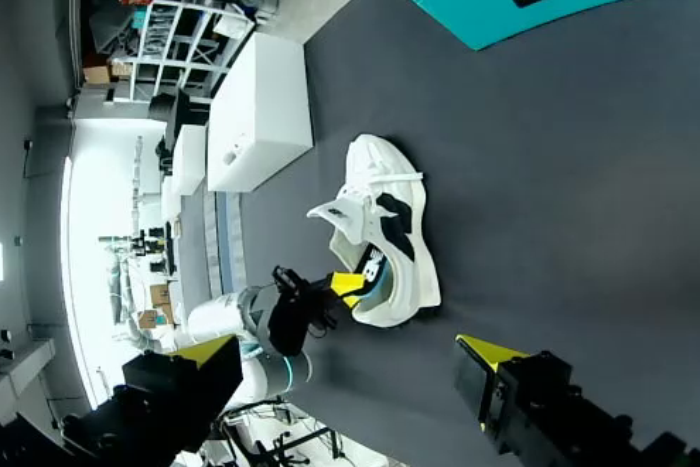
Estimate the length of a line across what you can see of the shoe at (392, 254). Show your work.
Physical size ≈ 25.9 cm
Edges: (346, 155), (418, 310)
Size in pixels = sqrt((418 - 346)^2 + (310 - 155)^2) = 171 px
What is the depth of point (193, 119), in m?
3.130
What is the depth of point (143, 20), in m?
2.055
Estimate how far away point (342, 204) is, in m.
0.379
